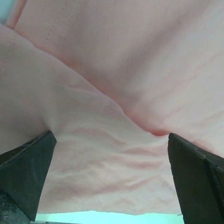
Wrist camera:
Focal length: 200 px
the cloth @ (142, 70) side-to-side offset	Right by 3cm
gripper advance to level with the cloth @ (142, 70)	5cm
